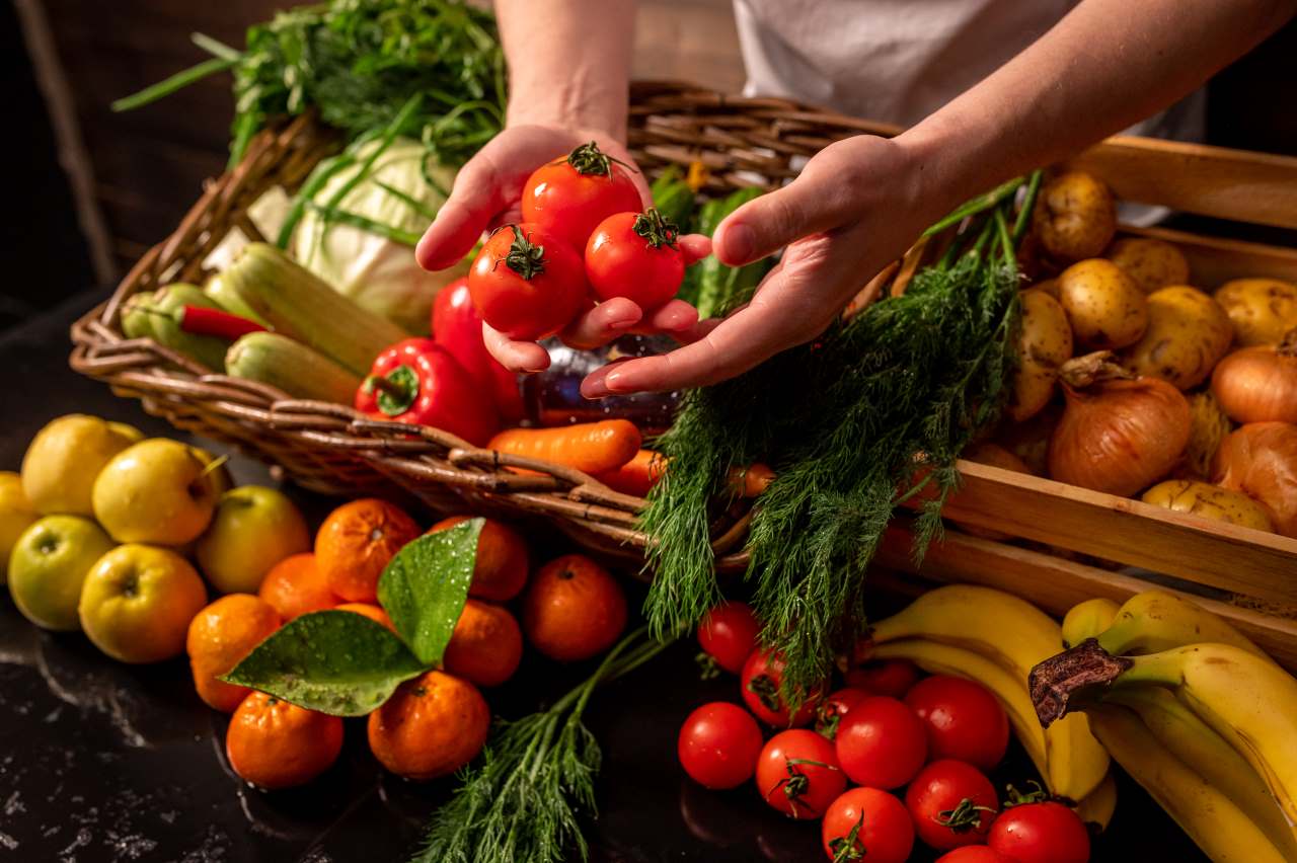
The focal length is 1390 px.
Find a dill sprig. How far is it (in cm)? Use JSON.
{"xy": [841, 445], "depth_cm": 77.0}
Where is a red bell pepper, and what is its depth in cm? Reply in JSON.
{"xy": [472, 348], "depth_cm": 97.1}
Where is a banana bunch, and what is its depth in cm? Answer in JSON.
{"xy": [1000, 668], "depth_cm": 80.7}
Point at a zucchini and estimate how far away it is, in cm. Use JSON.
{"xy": [309, 309], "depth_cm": 99.2}
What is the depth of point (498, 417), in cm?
97.5
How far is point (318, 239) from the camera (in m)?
1.107
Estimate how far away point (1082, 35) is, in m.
0.790
